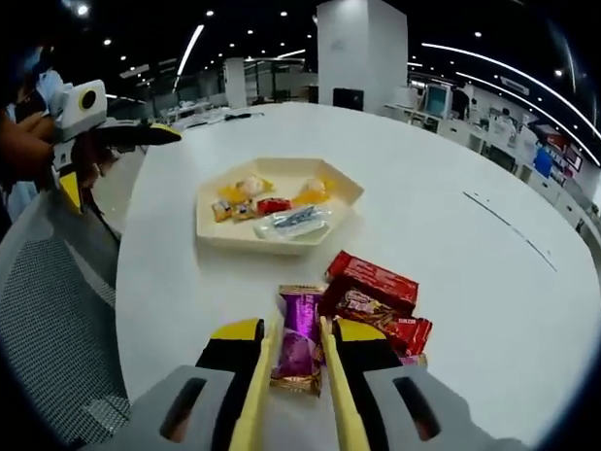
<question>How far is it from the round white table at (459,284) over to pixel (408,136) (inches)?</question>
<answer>26.5 in.</answer>
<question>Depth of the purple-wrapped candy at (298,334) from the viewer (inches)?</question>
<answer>4.9 in.</answer>
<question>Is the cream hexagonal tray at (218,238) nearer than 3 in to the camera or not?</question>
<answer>No.</answer>
